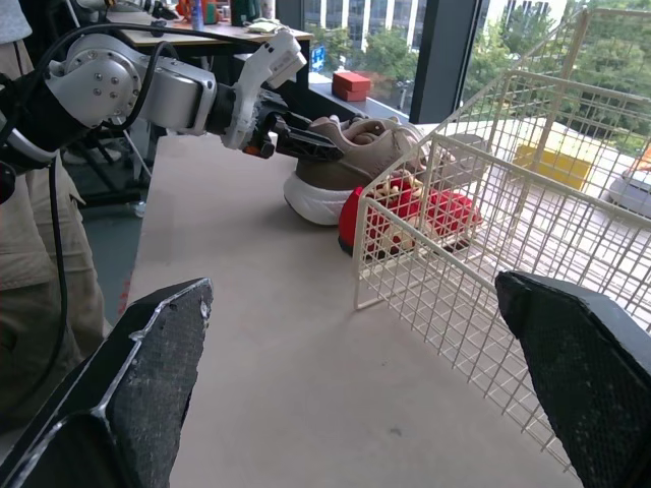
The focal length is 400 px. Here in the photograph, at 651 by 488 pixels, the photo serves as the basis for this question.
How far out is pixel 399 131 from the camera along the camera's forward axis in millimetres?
429

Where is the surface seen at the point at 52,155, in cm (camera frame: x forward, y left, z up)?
(35.8, 24.9, 8.4)

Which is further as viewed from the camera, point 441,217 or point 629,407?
point 441,217

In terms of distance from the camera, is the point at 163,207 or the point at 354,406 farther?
the point at 163,207

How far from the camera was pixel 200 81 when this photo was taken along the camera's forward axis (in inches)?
14.05

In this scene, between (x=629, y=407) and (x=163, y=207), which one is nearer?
(x=629, y=407)

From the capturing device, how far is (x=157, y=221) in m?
0.448

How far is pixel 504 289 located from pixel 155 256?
0.366 metres

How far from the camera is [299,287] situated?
365 mm

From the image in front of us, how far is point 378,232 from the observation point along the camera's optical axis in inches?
13.53

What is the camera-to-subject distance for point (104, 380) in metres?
0.061

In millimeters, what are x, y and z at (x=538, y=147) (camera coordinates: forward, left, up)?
(363, -194, 92)

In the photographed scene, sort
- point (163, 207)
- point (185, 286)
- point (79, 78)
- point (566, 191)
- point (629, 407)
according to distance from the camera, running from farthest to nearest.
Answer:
point (163, 207)
point (79, 78)
point (566, 191)
point (185, 286)
point (629, 407)

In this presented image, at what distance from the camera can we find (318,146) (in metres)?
0.401

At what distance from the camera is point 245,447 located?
24.5cm

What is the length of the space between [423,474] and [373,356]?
89 millimetres

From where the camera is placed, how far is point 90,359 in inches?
2.58

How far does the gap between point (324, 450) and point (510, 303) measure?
0.192 meters

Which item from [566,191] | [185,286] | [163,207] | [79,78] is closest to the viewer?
[185,286]

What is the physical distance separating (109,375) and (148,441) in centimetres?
1.4

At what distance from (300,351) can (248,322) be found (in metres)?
0.052

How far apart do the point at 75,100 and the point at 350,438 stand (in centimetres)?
33.8

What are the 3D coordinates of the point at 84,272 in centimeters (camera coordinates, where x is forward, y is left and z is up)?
(74.5, 45.5, -4.7)
